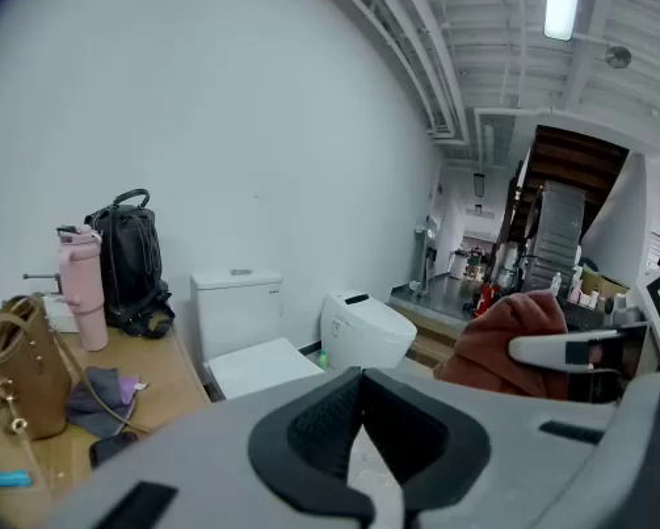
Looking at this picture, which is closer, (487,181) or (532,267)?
(532,267)

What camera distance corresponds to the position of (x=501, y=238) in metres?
2.801

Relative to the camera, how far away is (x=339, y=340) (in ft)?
4.154

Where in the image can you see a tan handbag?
[20,368]

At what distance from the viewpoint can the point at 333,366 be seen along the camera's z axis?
1.352 meters

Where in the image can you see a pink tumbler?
[82, 286]

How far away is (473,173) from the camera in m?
3.138

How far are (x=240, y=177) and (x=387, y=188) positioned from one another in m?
1.354

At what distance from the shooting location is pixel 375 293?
6.634ft

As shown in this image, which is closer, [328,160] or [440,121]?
[328,160]

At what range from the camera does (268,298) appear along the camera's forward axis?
32.97 inches

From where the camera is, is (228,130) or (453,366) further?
(228,130)

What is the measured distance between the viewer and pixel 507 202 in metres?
2.707

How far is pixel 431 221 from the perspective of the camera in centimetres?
243.5

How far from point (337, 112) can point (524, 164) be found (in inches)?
127.47

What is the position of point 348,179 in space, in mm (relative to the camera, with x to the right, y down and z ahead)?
(119, -609, 1349)

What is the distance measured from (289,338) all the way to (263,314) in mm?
496

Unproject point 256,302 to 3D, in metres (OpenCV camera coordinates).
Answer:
(-0.304, 0.154, 0.799)

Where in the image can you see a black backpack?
(129, 264)

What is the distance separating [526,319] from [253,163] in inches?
41.62
